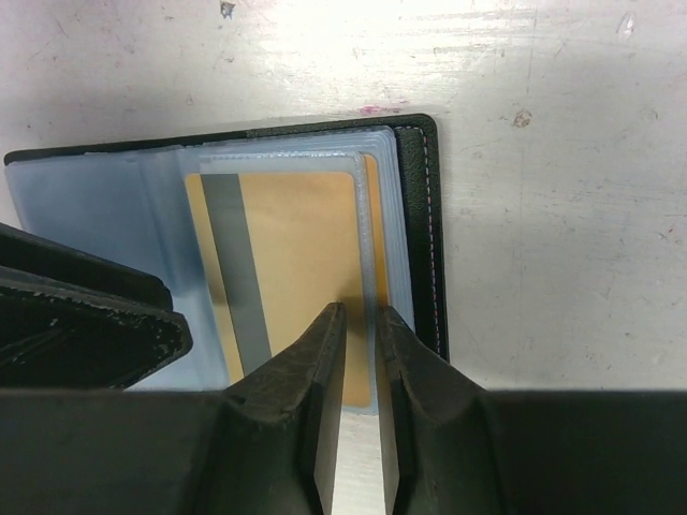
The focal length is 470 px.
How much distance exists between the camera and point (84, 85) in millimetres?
165

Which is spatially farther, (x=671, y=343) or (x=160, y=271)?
(x=160, y=271)

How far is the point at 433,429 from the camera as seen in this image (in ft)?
0.137

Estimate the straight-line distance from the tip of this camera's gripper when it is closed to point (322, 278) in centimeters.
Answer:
1.6

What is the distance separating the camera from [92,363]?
126 millimetres

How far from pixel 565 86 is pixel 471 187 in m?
0.037

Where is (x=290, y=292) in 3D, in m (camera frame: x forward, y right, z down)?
(0.158, -0.018, 0.012)

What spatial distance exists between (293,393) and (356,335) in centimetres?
8.0

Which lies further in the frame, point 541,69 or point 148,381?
point 148,381

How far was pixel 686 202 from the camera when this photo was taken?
124mm

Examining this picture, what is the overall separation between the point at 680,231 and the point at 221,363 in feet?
0.526

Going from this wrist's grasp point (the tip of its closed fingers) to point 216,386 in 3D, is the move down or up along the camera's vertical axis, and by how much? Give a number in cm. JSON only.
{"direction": "down", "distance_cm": 3.3}

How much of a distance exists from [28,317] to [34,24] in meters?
0.111

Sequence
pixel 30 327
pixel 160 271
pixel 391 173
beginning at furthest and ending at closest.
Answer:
pixel 160 271 > pixel 391 173 > pixel 30 327

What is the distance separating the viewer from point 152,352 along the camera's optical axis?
136 millimetres

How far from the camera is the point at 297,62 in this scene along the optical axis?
14.2 centimetres

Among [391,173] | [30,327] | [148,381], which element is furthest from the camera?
[148,381]

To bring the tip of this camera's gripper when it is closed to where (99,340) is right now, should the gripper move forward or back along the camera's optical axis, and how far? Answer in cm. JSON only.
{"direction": "back", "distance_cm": 2.4}

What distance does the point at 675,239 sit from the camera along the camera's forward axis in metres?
0.128

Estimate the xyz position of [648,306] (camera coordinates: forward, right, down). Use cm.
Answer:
(13.6, 9.3, 1.5)

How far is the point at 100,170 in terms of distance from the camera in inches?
6.52

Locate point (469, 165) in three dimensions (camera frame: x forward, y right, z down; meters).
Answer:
(0.138, 0.038, -0.027)

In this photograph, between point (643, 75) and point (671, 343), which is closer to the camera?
point (643, 75)

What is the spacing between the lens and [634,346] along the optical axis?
0.464ft

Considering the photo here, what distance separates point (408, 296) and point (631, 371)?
0.250 ft

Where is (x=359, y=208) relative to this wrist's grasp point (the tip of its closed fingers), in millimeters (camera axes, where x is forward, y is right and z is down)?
(-10, 0, -33)

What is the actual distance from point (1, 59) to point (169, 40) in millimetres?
70
